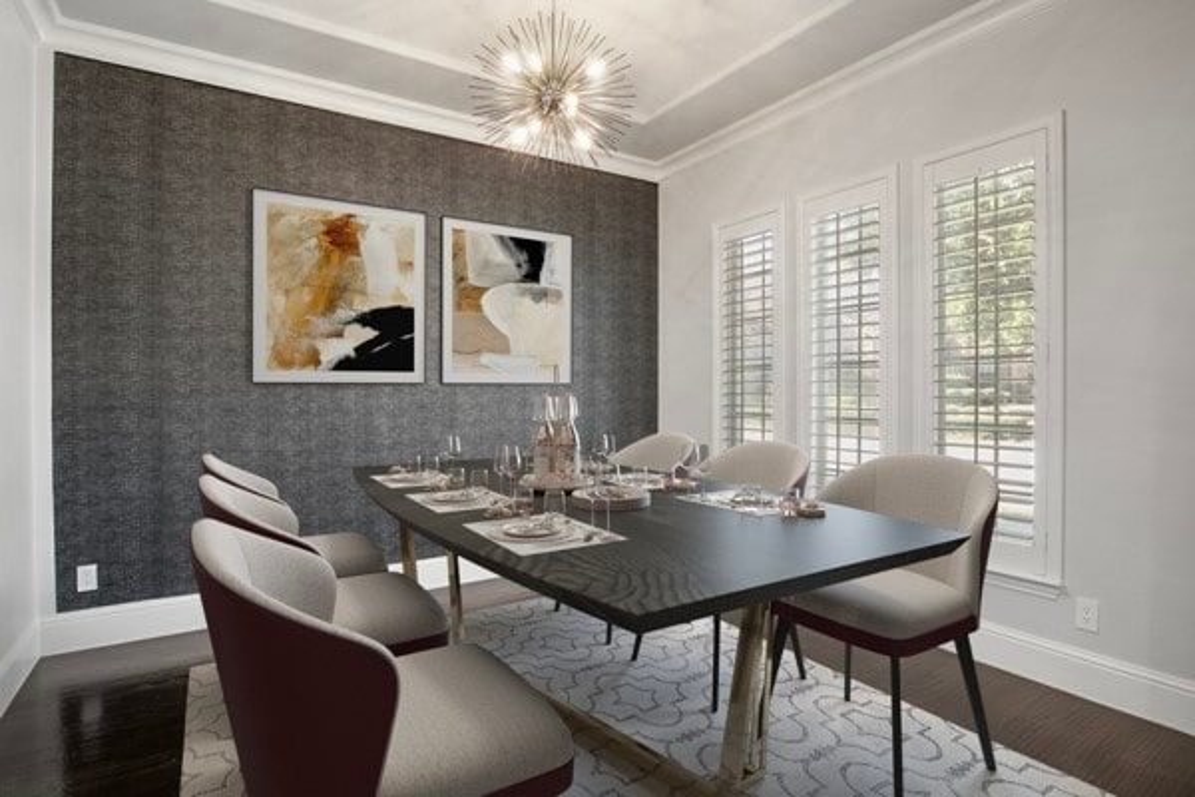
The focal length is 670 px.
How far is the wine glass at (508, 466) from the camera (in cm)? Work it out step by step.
Opposite edges: (510, 443), (509, 489)
Actual span ≈ 15.9 cm
Span in pixels = sqrt((510 - 509)^2 + (489 - 443)^2) = 46 px
Distance from the camera = focal length * actual span / span in pixels = 670 * 15.9 / 46 = 231.6 cm
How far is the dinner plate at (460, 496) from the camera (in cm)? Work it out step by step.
Opposite edges: (429, 498), (484, 491)
Actual span ≈ 19.0 cm
Span in pixels = sqrt((484 - 429)^2 + (498 - 491)^2) = 55 px
Distance from the camera = focal length * actual span / span in pixels = 670 * 19.0 / 55 = 231.5 cm
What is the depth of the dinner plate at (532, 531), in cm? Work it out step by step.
Opposite edges: (501, 530), (563, 530)
Actual span ≈ 15.7 cm
Span in pixels = 563 - 501 = 62 px
Distance from the camera = focal length * actual span / span in pixels = 670 * 15.7 / 62 = 169.7 cm
